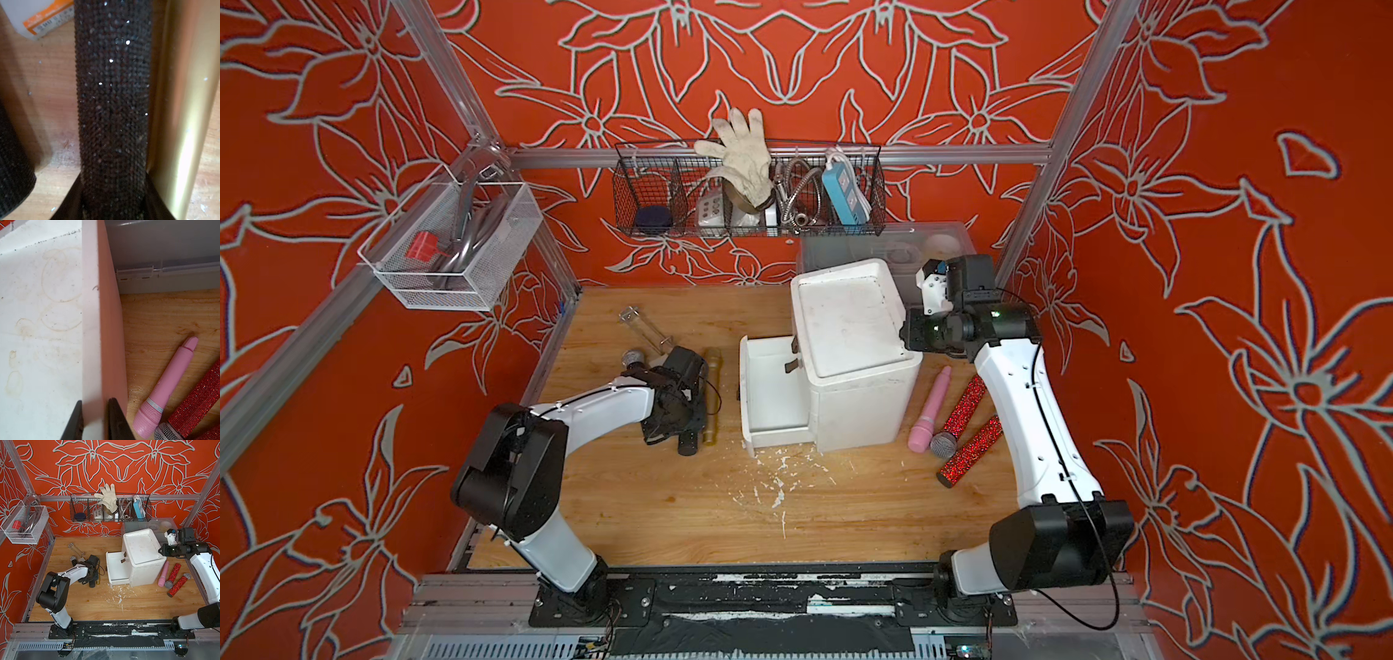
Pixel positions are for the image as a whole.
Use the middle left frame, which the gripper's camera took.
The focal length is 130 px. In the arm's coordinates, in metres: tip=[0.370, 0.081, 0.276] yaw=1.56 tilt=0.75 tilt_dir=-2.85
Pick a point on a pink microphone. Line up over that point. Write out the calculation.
Pink microphone: at (171, 385)
Spot straight below the gripper: (98, 406)
Gap right in the picture: about 0.099 m
Gap up in the picture: about -0.009 m (as if seen from straight overhead; perspective puts the point's pixel above the landing spot)
Picture right, in the arm's axes = (cos(yaw), sin(yaw)) = (cos(1.56), sin(1.56)) = (0.011, 1.000)
Picture up, in the arm's axes = (-sin(yaw), cos(yaw)) = (-1.000, 0.011)
Move = gap right * picture right + gap up * picture up = 0.099 * (0.011, 1.000) + (-0.009) * (-1.000, 0.011) = (0.010, 0.099) m
New position = tip + move = (0.370, 0.081) + (0.010, 0.099) = (0.380, 0.180) m
Length of the move = sqrt(0.010^2 + 0.099^2) = 0.100 m
Already lined up (within 0.02 m)? 0.100 >= 0.02, so no
